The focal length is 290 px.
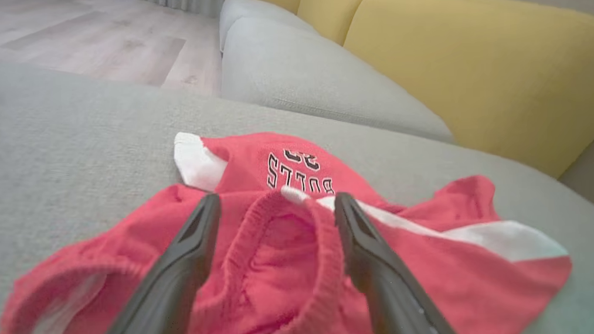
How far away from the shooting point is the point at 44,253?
0.449ft

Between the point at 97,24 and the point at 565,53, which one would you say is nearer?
the point at 565,53

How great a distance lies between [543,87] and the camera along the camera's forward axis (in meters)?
0.665

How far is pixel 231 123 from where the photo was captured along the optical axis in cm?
31.7

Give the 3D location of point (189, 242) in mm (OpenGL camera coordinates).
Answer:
(-30, -22, -78)

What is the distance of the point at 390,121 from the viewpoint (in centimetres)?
67.8

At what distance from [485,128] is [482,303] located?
68.8cm

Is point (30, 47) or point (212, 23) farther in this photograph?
point (212, 23)

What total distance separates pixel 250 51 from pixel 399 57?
1.955 ft

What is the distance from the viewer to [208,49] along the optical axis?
6.717 feet

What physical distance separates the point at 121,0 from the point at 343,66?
2.919 m

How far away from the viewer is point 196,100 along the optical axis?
354mm

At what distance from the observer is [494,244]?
0.742 ft

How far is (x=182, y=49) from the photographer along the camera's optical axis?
6.091ft

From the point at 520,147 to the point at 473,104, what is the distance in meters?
0.155

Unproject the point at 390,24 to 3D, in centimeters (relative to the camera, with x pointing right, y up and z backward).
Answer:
(38.2, 58.5, -122.6)

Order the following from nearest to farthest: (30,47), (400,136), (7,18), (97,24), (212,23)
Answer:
(400,136), (30,47), (7,18), (97,24), (212,23)
